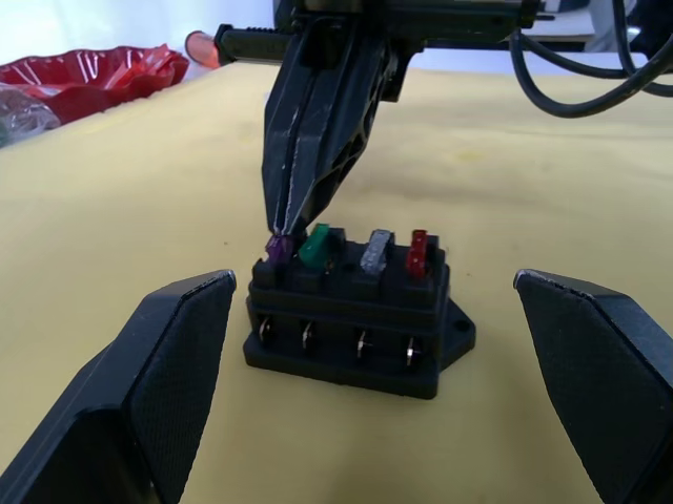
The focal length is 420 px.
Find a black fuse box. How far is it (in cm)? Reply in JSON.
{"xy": [384, 331], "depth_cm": 12.7}
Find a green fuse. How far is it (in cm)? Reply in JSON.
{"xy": [313, 252], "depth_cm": 13.0}
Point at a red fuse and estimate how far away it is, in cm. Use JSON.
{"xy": [419, 236], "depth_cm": 13.0}
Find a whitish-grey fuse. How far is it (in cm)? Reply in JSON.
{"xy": [372, 261], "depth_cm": 12.6}
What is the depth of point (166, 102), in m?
0.437
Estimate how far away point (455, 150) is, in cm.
28.1
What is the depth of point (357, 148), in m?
0.139
